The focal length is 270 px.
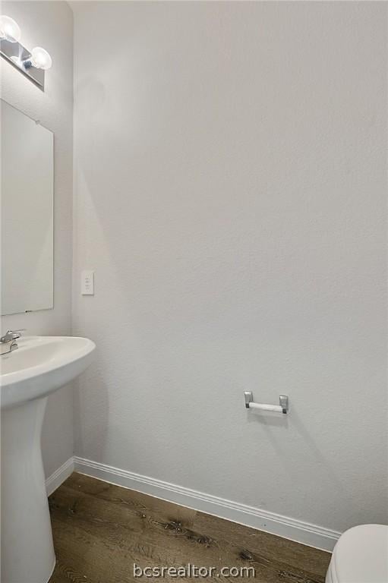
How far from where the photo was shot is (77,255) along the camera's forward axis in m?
1.46

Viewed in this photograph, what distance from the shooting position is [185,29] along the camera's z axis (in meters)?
1.21

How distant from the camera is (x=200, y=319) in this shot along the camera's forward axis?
1227mm

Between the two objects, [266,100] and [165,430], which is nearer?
[266,100]

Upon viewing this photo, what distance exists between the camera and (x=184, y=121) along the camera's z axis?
1.22 m

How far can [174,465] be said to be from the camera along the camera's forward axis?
131 centimetres

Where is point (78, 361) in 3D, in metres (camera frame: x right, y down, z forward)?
(-0.40, 0.24, 0.92)

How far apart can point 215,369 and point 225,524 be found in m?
0.70

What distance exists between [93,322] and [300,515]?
4.25ft

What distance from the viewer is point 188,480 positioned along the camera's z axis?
1292 millimetres

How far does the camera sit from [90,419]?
1.47m

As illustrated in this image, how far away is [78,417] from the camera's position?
1501 mm

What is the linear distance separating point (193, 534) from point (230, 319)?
3.08ft

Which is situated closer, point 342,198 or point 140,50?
point 342,198

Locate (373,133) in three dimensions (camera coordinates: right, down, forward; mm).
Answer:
(653, -572, 966)

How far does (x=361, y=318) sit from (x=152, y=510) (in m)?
1.28

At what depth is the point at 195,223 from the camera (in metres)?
1.21

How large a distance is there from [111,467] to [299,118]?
1.89 metres

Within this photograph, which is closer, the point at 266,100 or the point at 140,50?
the point at 266,100

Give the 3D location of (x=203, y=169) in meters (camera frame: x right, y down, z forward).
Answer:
(0.04, -0.55, 1.20)

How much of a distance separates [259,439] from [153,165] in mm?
1347
